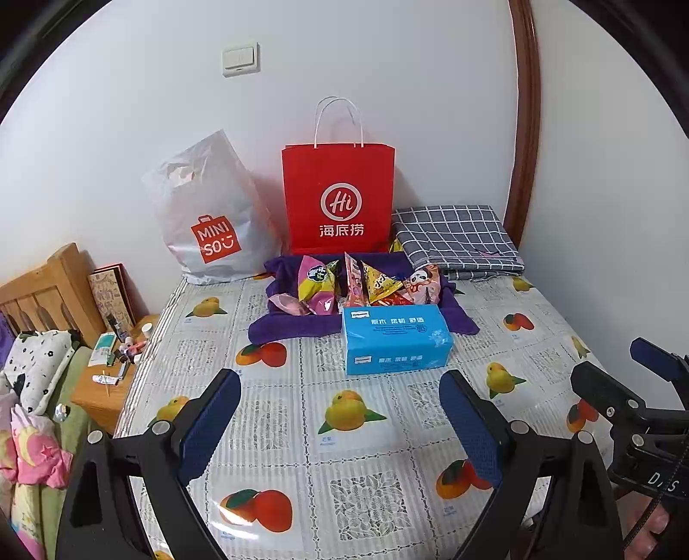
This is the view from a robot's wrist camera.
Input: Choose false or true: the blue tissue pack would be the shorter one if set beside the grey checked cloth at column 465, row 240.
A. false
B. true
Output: B
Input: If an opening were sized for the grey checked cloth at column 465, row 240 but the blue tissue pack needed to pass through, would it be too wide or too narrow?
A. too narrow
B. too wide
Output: B
